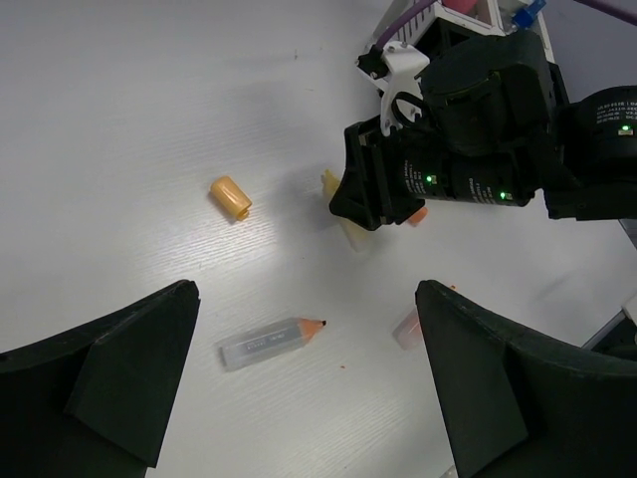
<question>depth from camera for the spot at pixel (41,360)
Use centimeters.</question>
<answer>7.2</answer>
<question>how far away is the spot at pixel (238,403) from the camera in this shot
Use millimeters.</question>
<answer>335</answer>
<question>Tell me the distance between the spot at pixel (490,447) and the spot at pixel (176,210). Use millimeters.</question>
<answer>342</answer>
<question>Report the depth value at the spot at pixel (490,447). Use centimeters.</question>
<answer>8.7</answer>
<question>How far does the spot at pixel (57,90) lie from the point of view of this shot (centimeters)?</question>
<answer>36.3</answer>
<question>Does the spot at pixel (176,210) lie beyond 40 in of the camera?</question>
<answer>No.</answer>
